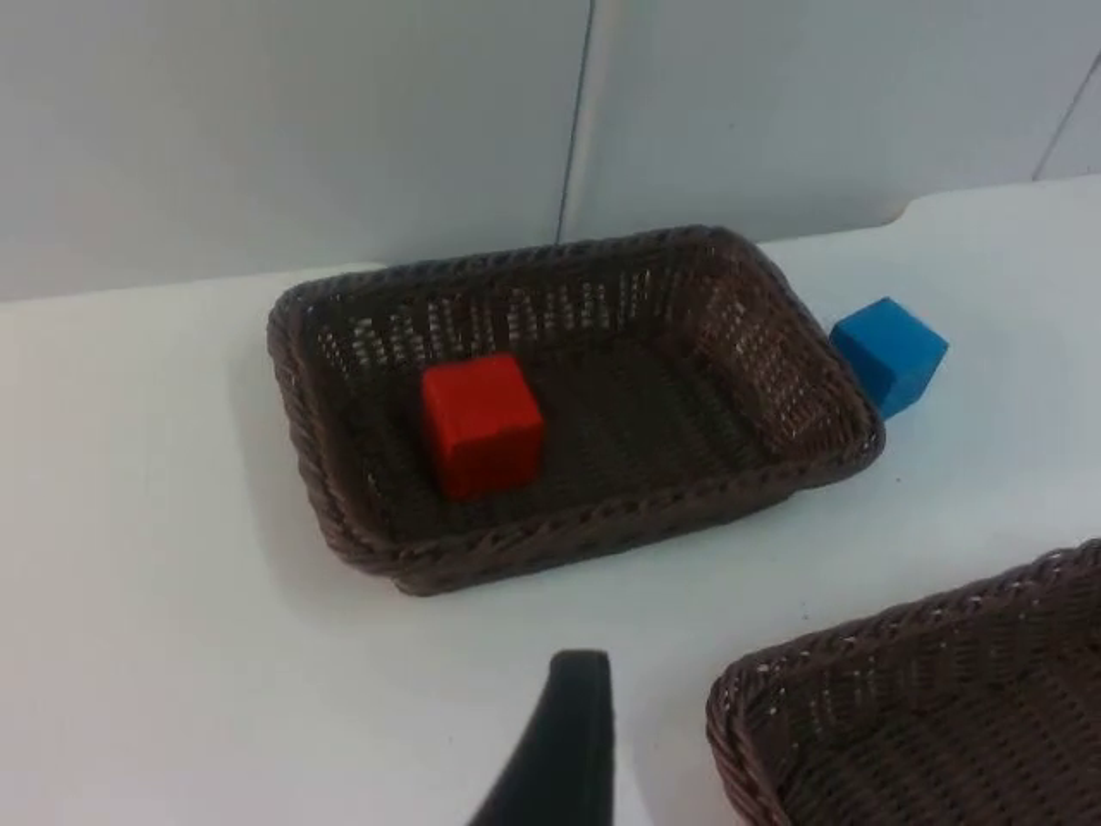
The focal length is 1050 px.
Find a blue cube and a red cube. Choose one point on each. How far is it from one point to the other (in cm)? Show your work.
Blue cube: pixel (888, 348), depth: about 61.8 cm
Red cube: pixel (484, 422), depth: about 51.7 cm
Offset across the image: about 23.3 cm
Depth offset = 61.8 - 51.7 = 10.1 cm
Total distance = sqrt(offset across the image^2 + depth offset^2) = sqrt(23.3^2 + 10.1^2) = 25.4 cm
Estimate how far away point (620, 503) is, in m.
0.49
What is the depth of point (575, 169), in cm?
68.6
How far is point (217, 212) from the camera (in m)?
0.63
